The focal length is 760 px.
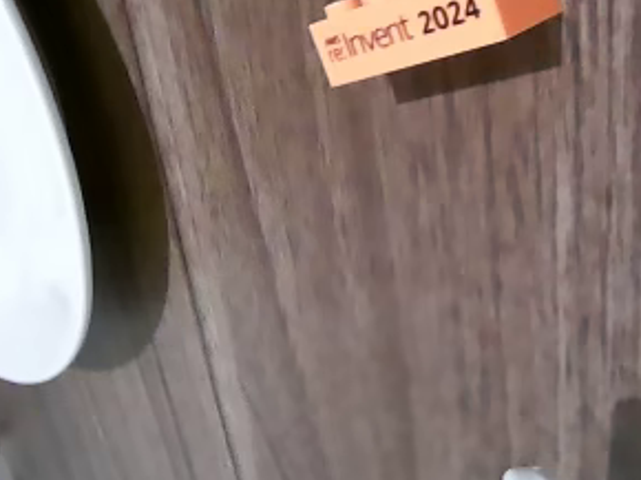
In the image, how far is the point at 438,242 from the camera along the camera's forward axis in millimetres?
144

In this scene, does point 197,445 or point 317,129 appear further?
point 197,445

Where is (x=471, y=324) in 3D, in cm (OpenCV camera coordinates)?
(2.9, 1.6, 14.7)

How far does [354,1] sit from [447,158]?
33 mm

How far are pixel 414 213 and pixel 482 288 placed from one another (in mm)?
19

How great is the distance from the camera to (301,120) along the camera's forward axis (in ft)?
0.511

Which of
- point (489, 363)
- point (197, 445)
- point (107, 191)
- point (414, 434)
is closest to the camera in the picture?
point (489, 363)

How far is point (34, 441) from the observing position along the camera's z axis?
357 millimetres

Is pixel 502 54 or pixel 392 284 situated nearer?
pixel 502 54

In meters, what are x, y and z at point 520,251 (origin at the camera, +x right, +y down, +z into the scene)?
(0.035, 0.002, 0.131)

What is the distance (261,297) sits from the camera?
19.2 cm

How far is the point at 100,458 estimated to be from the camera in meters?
0.311

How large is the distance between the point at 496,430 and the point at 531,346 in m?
0.025

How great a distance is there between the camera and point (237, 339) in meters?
0.208

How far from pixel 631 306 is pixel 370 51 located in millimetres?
58

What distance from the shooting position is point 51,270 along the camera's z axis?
233 mm

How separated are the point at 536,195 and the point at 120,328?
0.164 meters

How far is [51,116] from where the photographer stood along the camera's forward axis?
0.175 m

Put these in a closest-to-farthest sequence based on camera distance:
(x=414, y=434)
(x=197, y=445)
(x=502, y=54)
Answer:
(x=502, y=54) < (x=414, y=434) < (x=197, y=445)

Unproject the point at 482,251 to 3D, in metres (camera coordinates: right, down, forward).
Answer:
(0.030, 0.002, 0.137)

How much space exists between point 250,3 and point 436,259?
62 millimetres

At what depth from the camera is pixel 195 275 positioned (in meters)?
0.208

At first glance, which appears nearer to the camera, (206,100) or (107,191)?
(206,100)
